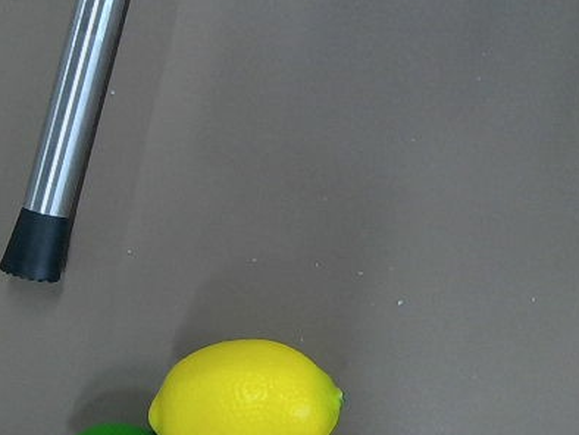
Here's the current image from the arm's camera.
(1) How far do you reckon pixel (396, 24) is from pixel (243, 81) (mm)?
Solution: About 83mm
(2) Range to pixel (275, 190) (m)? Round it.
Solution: About 0.36m
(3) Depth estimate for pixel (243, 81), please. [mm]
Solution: About 359mm
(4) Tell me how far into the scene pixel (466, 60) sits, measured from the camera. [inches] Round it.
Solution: About 14in
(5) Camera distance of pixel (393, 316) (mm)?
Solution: About 353mm
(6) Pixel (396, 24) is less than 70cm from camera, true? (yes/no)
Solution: Yes
